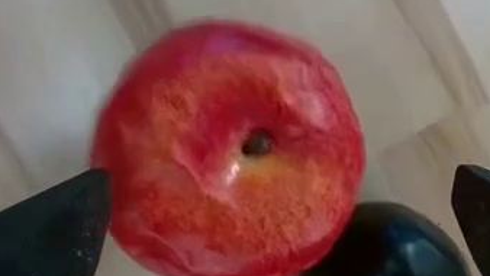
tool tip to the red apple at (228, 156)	0.7 in
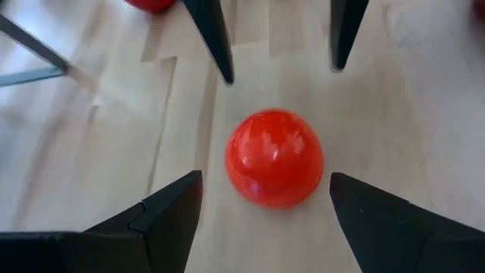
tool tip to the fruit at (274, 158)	0.6 in
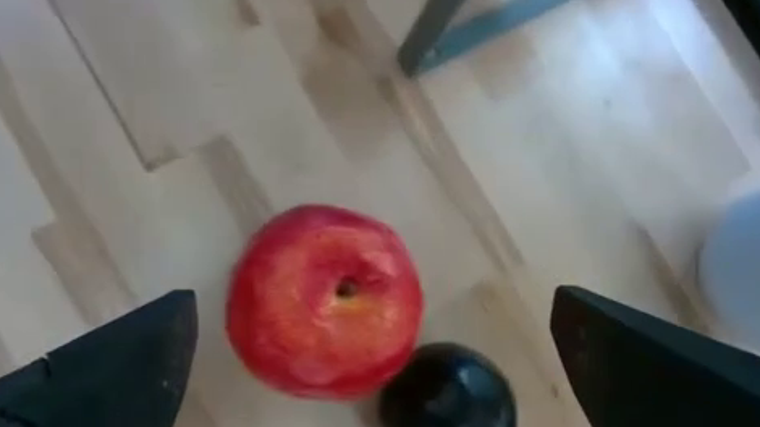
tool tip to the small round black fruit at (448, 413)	4.8 in
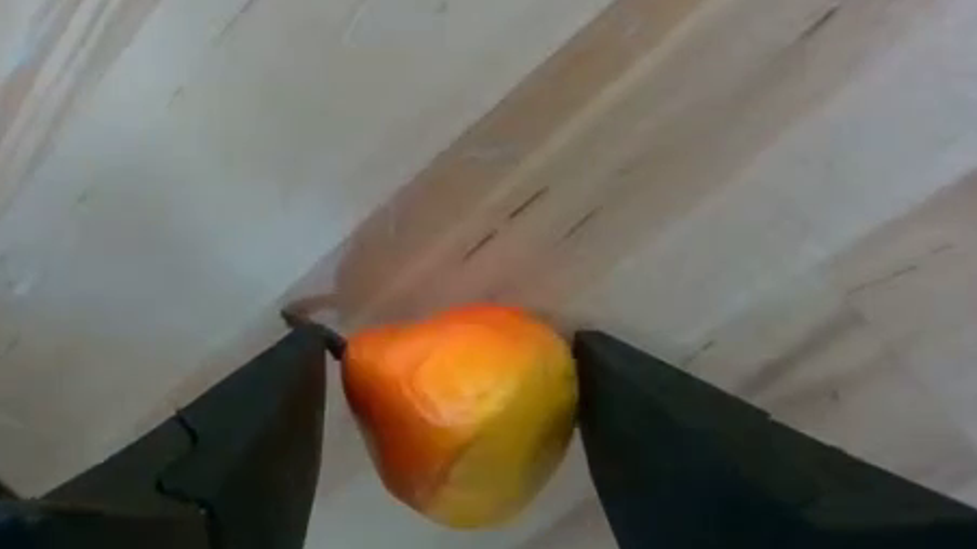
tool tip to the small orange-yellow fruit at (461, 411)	0.8 in
